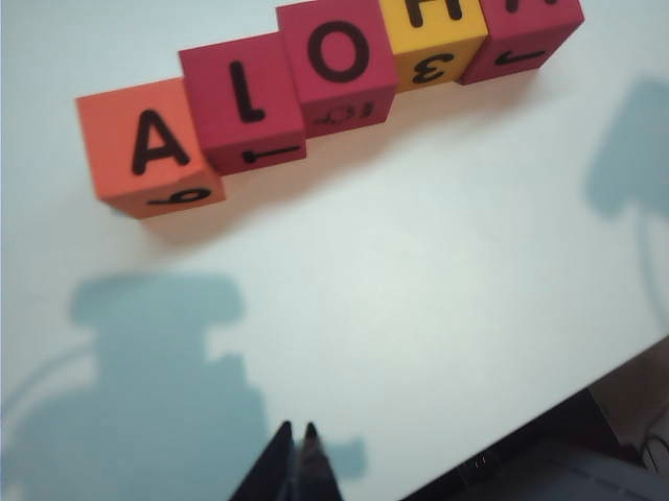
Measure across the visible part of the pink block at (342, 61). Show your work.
True span: about 4.9 cm
Edge pixels: (293, 74), (390, 49)
Span in the image = sqrt((390 - 293)^2 + (74 - 49)^2) = 100 px
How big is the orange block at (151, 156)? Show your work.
True span: about 6.5 cm
Edge pixels: (136, 87), (164, 212)
Span in the image = sqrt((164 - 136)^2 + (212 - 87)^2) = 128 px
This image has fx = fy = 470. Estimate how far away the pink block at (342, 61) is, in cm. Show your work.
Distance = focal length * true span / span in the image = 470 * 4.9 / 100 = 23.0 cm
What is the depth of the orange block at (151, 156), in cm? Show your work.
Distance = focal length * true span / span in the image = 470 * 6.5 / 128 = 23.9 cm
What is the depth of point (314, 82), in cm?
22.9
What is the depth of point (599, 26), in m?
0.294
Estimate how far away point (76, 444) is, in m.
0.254
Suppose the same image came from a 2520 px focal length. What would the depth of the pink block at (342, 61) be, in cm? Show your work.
Distance = focal length * true span / span in the image = 2520 * 4.9 / 100 = 123.5 cm
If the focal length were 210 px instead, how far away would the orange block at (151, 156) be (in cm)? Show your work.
Distance = focal length * true span / span in the image = 210 * 6.5 / 128 = 10.7 cm
